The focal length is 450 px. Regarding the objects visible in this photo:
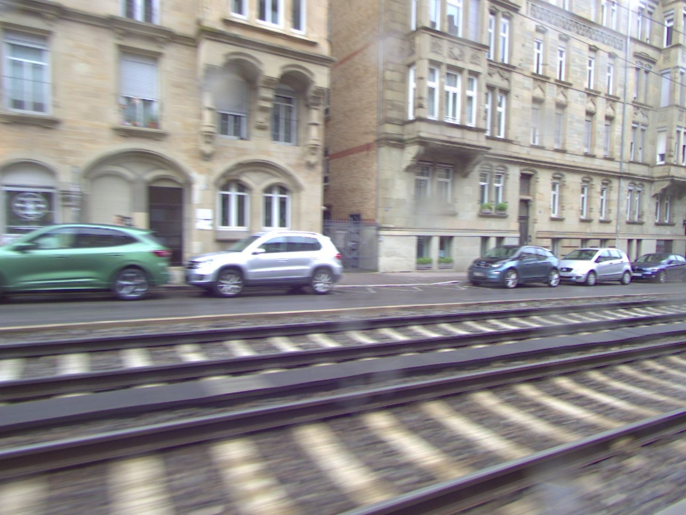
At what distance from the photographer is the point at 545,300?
36.6 ft

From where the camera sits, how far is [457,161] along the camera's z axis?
21.0 metres

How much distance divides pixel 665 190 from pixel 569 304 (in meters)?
27.0

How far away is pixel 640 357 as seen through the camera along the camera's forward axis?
627cm

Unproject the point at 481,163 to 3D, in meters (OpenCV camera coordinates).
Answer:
(6.75, -4.41, 21.93)

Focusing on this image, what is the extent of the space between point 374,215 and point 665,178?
70.3 ft

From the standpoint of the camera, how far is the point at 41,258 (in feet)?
30.1

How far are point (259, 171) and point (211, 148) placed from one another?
194cm

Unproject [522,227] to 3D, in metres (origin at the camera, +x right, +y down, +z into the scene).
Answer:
(9.70, -1.55, 24.24)

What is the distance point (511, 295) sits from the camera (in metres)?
12.5

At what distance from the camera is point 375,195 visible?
19348 mm

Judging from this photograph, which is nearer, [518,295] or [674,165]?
[518,295]

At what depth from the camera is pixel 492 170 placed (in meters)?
22.5

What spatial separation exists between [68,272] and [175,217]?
20.3ft

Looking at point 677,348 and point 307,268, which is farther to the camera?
point 307,268

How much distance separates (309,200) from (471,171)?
8.70 metres

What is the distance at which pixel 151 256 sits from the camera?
33.6ft

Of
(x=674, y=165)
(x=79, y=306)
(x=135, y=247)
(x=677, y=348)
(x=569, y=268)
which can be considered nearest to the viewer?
(x=677, y=348)

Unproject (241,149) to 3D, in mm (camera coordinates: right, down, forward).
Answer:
(-3556, -3653, 15826)

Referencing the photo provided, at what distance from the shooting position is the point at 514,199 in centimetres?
2308

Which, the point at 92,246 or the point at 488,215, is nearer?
the point at 92,246

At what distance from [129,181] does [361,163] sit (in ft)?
32.2

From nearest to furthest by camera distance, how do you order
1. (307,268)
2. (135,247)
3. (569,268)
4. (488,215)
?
(135,247), (307,268), (569,268), (488,215)
